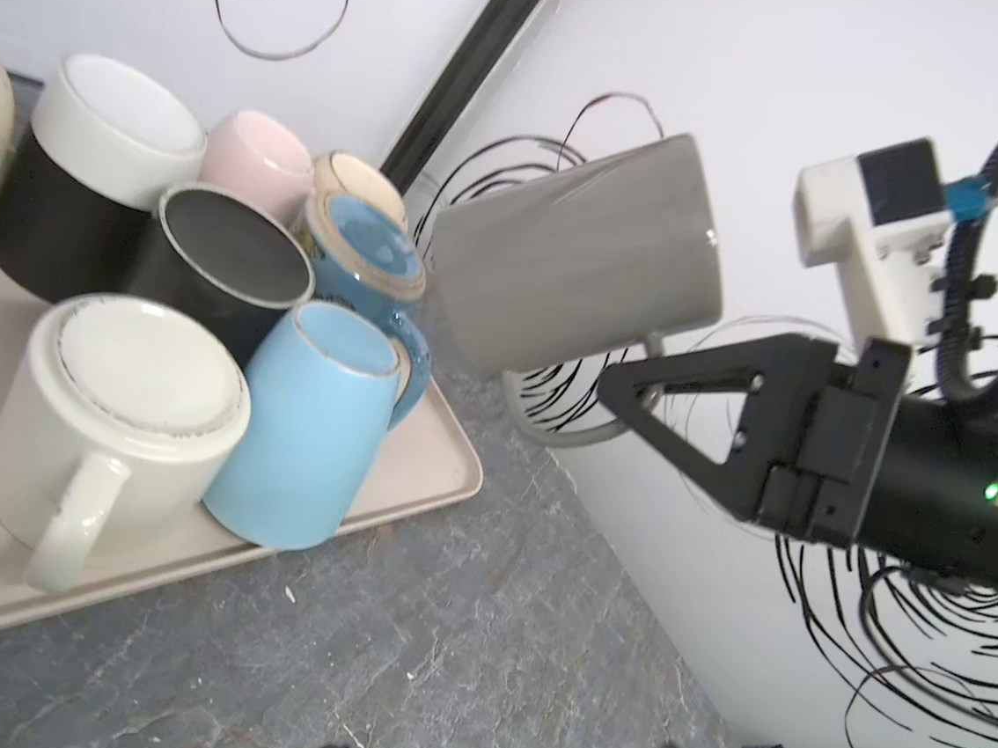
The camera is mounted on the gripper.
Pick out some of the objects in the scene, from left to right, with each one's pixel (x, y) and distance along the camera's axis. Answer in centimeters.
black mug: [204, 253]; 28.1 cm
pink cup: [258, 161]; 35.3 cm
light blue mug: [322, 385]; 27.5 cm
light blue mug: [362, 260]; 33.7 cm

